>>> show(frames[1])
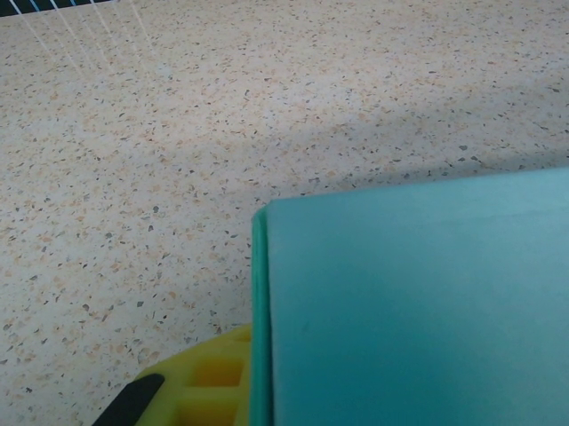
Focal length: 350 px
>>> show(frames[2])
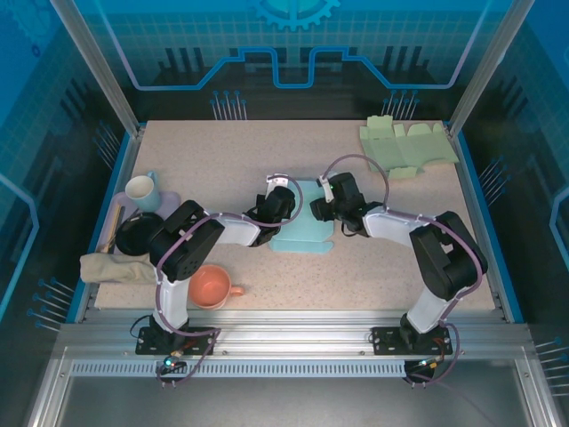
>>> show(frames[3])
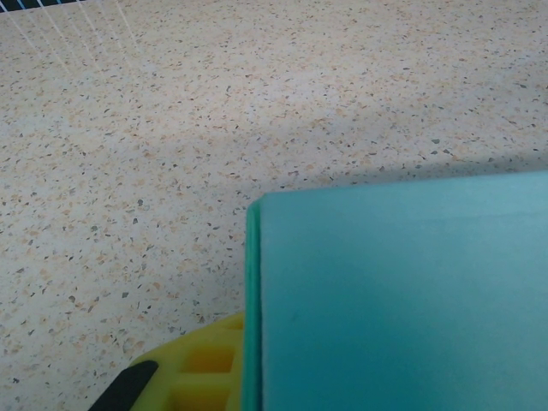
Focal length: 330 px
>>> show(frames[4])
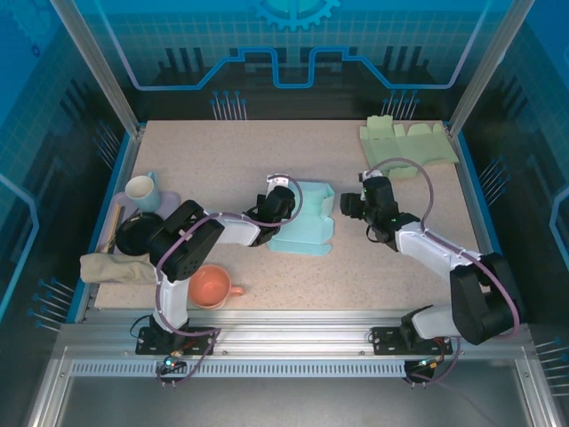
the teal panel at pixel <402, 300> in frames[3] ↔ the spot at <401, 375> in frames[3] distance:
1.0 cm.
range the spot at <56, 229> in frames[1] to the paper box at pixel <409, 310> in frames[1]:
19.5 cm.
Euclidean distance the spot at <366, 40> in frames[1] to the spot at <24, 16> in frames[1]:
33.1 cm.
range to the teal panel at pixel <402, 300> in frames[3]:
4.7 cm.
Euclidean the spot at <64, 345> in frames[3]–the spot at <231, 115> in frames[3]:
15.4 cm.
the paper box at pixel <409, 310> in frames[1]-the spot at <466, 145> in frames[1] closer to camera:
The paper box at pixel <409, 310> in frames[1].
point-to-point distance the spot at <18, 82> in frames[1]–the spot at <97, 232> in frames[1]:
18.1 cm.
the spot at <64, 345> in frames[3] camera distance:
14.3 cm.
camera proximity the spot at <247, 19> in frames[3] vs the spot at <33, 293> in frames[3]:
The spot at <33, 293> in frames[3].
